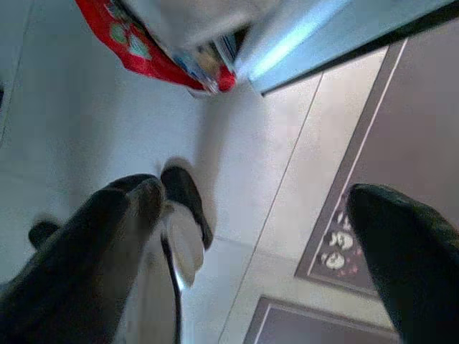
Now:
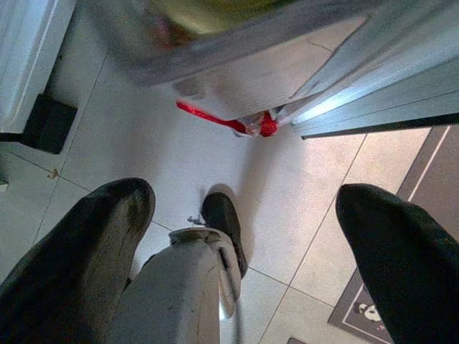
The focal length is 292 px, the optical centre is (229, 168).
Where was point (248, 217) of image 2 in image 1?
[208, 187]
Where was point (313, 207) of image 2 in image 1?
[271, 169]
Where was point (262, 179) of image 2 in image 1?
[218, 147]
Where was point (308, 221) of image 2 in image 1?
[267, 184]
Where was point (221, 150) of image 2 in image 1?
[173, 121]
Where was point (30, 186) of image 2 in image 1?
out of view
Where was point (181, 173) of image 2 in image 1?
[133, 148]
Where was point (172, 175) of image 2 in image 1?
[124, 151]
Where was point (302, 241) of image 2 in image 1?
[263, 204]
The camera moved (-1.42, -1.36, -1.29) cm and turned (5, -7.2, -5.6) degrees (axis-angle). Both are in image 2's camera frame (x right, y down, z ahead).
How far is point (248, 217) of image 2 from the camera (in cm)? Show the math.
In image 1: (208, 187)
Lens distortion: small
Corrected for the turn = (208, 187) rotated by (-5, 7.2, 5.6) degrees = (242, 212)
Parallax in x = 242 - 248 = -6 px, too small to triangulate
Depth ~ 63.7 cm
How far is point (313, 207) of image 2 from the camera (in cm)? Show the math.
In image 1: (271, 169)
Lens distortion: small
Corrected for the turn = (271, 169) rotated by (-5, 7.2, 5.6) degrees = (308, 201)
Parallax in y = 201 - 207 = -6 px, too small to triangulate
Depth ~ 61.7 cm
